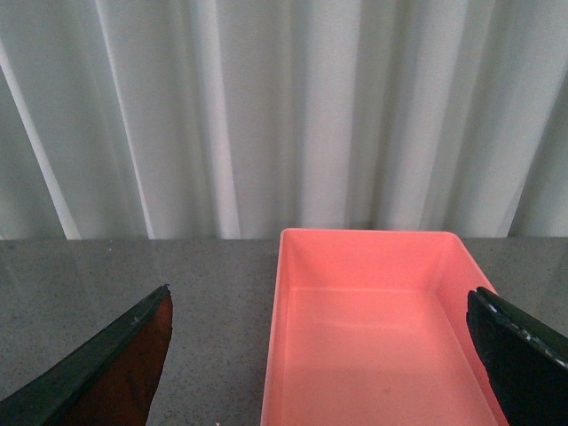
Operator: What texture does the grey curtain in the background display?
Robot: Vertical folds
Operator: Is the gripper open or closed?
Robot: The gripper is open.
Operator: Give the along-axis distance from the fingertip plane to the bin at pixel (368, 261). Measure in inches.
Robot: 13.6 inches
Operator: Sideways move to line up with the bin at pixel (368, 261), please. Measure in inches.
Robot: right 4.5 inches
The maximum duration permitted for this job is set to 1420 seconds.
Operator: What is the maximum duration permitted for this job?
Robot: The maximum permitted duration is 1420 seconds.
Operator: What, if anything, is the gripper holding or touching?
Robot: Nothing
